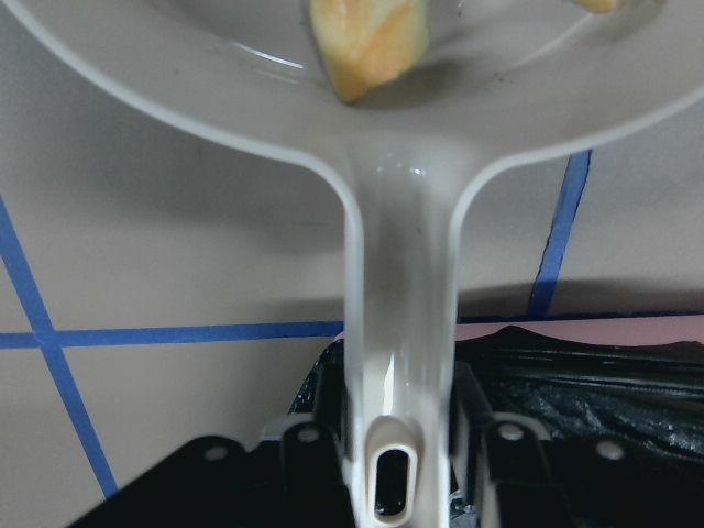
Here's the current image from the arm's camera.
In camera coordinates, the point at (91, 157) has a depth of 7.8 in.
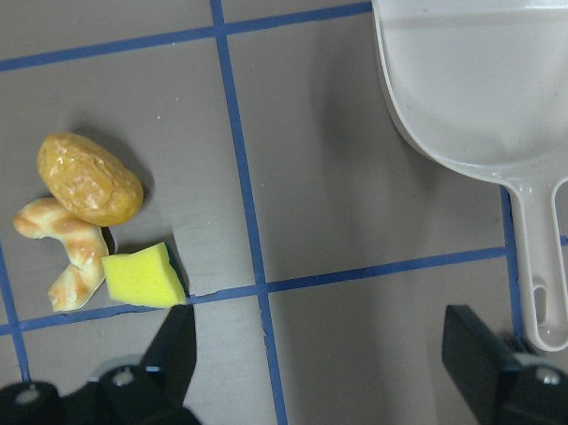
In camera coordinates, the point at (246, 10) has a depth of 15.5 in.
